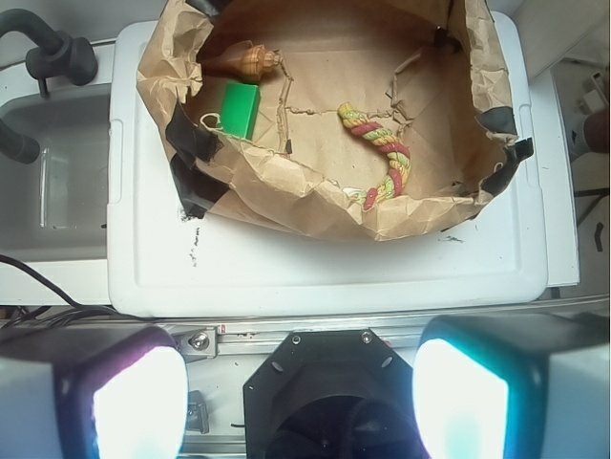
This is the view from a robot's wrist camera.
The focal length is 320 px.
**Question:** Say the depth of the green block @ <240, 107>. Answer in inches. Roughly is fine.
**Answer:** I'd estimate 11 inches.

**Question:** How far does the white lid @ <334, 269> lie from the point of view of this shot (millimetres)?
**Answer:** 286 millimetres.

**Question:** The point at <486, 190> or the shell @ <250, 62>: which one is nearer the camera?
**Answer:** Looks like the point at <486, 190>.

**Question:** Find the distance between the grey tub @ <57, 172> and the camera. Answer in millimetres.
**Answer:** It's about 304 millimetres away.

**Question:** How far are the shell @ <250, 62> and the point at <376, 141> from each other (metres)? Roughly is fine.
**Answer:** Looks like 0.13 metres.

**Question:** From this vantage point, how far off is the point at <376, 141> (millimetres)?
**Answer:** 283 millimetres.

